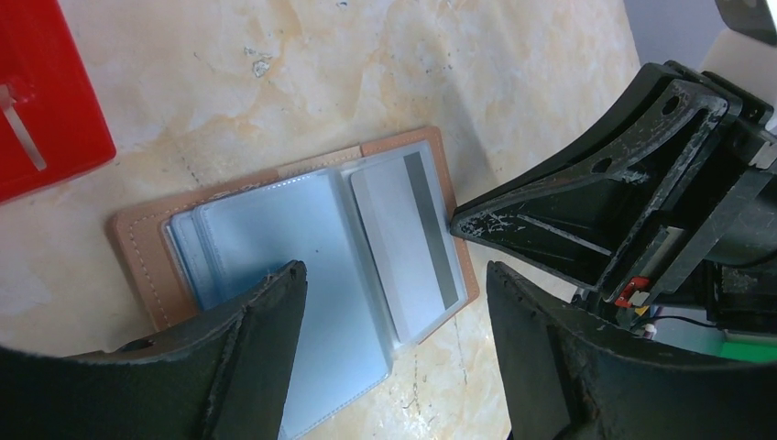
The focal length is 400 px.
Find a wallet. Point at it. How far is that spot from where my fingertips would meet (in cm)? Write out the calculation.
Where the fingertips would meet: at (395, 271), depth ~ 14.9 cm
Wallet: at (344, 211), depth ~ 17.7 cm
Forward = object depth - fingertip depth = 17.7 - 14.9 = 2.8 cm
Right of the fingertips ~ -2.3 cm
Down from the fingertips ~ -2.3 cm
Distance = sqrt(forward**2 + right**2 + down**2) = sqrt(2.8**2 + (-2.3)**2 + (-2.3)**2) = 4.3 cm
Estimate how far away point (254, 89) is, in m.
0.16
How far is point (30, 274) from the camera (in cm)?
11.2
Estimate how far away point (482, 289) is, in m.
0.25
